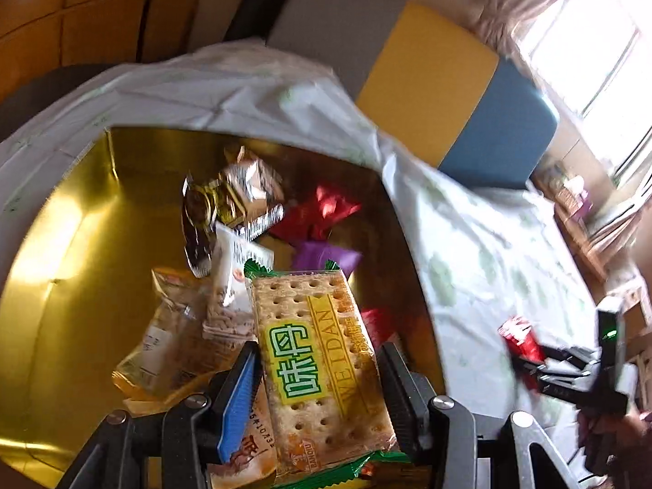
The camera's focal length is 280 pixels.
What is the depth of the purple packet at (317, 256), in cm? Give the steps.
Physical size: about 4.7 cm
Endpoints: (295, 254), (358, 262)
Apparent size = sqrt((358 - 295)^2 + (262 - 254)^2) = 64 px
Distance from the camera = focal length * physical size / apparent size = 280 * 4.7 / 64 = 20.6 cm
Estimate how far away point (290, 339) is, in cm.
11.0
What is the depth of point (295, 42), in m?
0.696
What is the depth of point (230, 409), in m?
0.073
